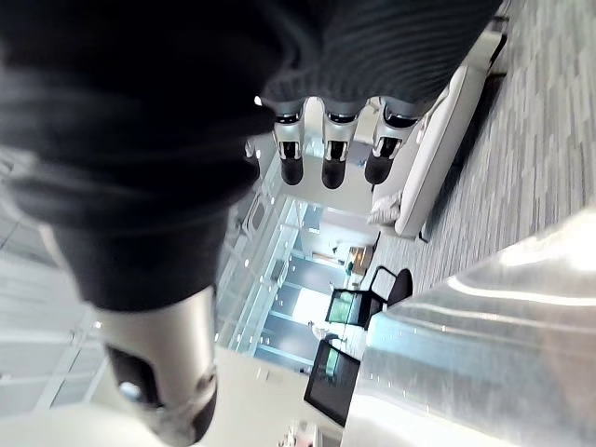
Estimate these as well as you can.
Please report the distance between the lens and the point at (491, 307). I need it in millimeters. 157 mm, roughly.
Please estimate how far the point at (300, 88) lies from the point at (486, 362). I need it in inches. Best guess: 6.6 in.
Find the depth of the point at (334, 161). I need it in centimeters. Around 17.3 cm.
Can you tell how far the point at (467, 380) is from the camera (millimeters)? Approximately 167 mm.
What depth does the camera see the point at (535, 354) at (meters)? Around 0.118 m.
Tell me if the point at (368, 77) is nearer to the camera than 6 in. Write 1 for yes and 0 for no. 1
